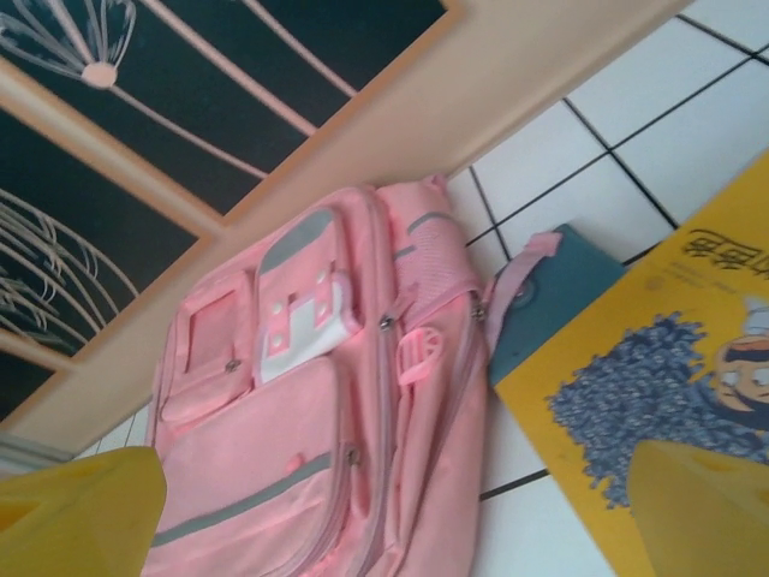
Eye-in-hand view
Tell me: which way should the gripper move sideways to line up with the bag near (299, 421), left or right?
left
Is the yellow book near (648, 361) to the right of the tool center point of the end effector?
yes
